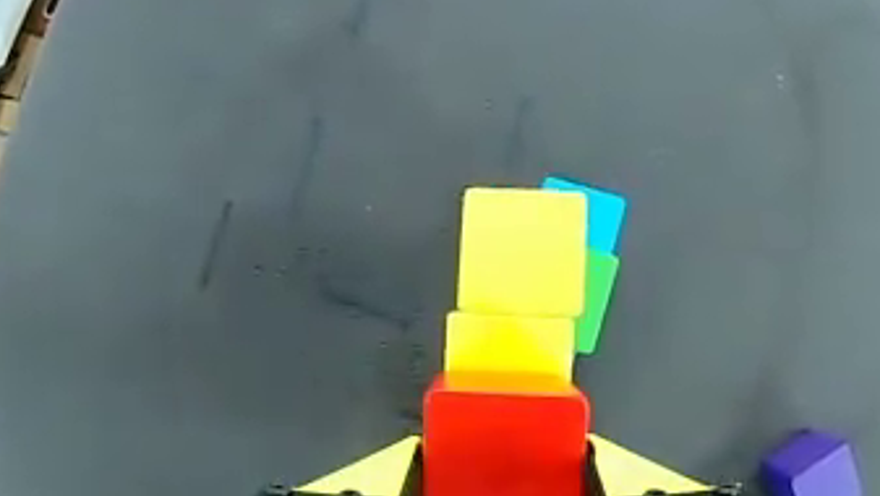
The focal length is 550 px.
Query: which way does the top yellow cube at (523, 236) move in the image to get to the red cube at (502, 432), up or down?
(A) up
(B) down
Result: B
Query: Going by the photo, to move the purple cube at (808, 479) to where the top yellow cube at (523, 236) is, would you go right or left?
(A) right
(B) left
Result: B
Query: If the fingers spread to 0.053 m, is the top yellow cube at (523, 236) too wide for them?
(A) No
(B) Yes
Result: A
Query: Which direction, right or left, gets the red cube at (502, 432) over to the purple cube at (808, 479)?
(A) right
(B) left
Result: A
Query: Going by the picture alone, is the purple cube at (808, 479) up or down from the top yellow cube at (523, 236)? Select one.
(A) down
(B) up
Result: A
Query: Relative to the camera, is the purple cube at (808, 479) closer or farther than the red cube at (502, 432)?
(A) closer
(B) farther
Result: B
